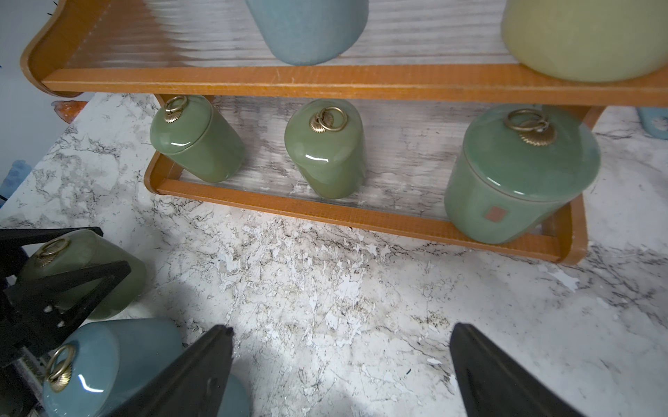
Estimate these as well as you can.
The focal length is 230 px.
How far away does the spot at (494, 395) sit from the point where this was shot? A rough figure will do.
About 7 centimeters from the camera.
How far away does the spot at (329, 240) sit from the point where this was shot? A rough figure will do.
About 27 centimeters from the camera.
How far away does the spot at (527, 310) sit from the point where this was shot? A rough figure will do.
About 22 centimeters from the camera.
